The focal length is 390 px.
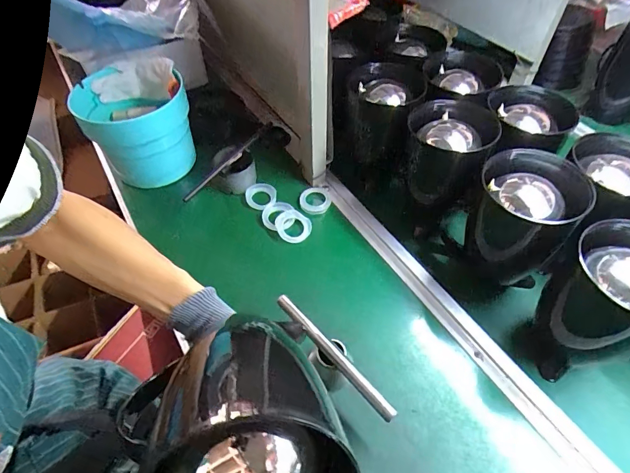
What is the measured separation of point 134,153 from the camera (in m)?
0.726

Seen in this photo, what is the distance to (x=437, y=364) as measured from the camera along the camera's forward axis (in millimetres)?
539

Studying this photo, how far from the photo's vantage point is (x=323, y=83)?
1.907 feet

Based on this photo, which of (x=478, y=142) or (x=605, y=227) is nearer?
(x=605, y=227)

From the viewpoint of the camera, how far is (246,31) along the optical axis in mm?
815

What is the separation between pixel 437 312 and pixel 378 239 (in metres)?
0.156

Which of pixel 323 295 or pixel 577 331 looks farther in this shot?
pixel 323 295

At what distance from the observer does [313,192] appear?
0.740 meters

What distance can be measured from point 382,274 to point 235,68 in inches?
23.99

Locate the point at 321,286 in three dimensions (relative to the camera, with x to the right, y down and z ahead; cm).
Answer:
(1.2, 8.6, 68.4)

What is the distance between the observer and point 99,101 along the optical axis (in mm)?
733

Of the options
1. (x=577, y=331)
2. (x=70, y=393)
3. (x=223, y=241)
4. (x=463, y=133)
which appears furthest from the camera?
(x=223, y=241)

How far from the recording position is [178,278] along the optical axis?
16.22 inches

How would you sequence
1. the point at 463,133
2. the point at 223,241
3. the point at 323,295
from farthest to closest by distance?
the point at 223,241, the point at 323,295, the point at 463,133

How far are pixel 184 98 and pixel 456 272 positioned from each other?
559mm

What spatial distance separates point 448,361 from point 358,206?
300 millimetres

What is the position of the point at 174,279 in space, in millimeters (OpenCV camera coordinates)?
(-146, 45, 410)

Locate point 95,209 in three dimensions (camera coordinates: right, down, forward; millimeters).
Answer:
(-233, -29, 419)

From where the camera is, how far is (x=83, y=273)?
15.96 inches

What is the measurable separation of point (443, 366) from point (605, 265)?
228mm

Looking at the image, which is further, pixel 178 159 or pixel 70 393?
pixel 178 159

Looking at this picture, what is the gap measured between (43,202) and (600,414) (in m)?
0.672

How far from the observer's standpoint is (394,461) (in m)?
0.469
